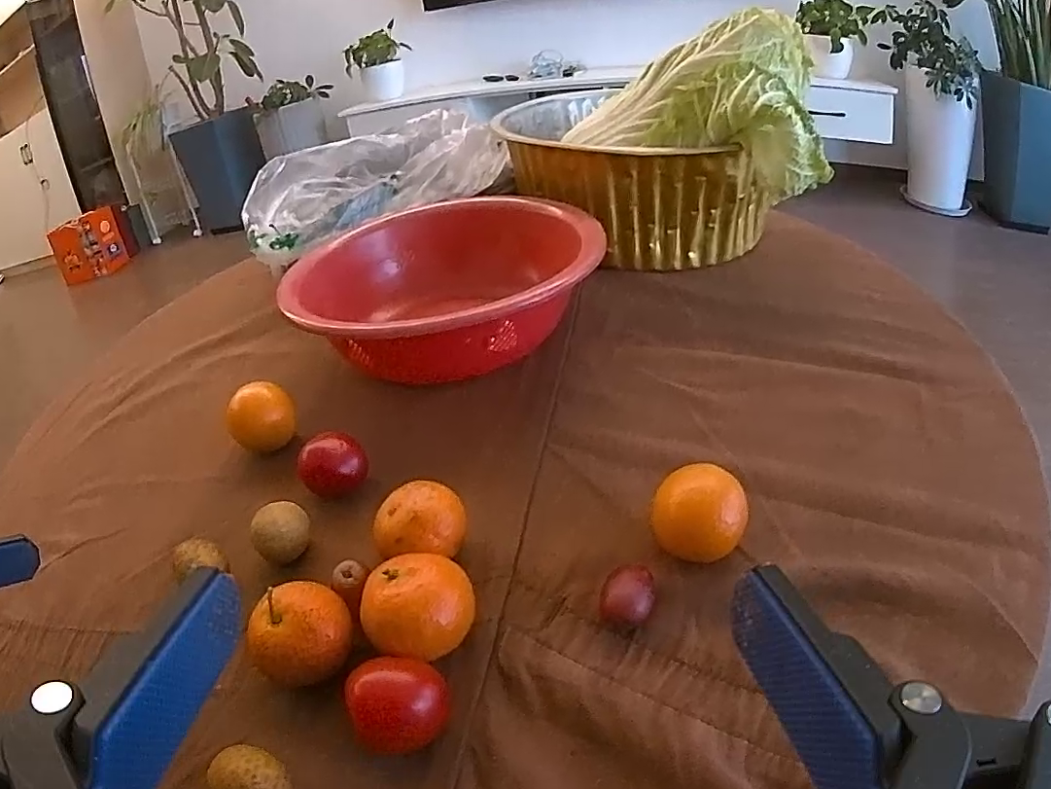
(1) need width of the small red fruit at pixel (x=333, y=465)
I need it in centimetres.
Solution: ~3.0 cm
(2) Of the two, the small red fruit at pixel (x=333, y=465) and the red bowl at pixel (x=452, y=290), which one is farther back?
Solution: The red bowl
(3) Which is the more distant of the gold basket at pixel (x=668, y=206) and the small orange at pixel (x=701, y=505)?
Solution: The gold basket
